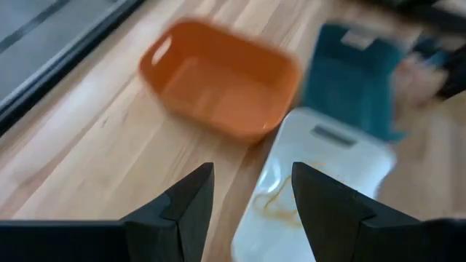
In image coordinates, the gripper lies on the following side of the orange basket at (222, 78): right.
With the camera unmoved, the horizontal direction the teal basket at (346, 93) must move in to be centred is left.
